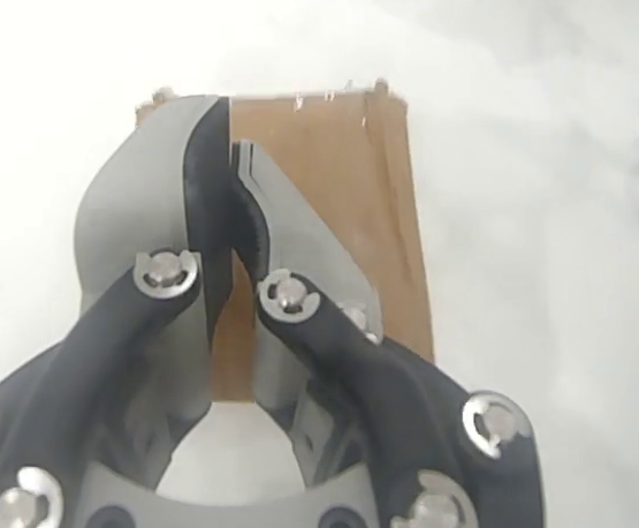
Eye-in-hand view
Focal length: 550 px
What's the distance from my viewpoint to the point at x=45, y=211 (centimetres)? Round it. 22 cm
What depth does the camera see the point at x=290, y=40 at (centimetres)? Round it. 24 cm
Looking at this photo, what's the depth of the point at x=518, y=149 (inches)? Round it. 9 in
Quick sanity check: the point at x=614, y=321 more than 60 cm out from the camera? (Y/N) N
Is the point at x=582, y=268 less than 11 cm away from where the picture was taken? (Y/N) N
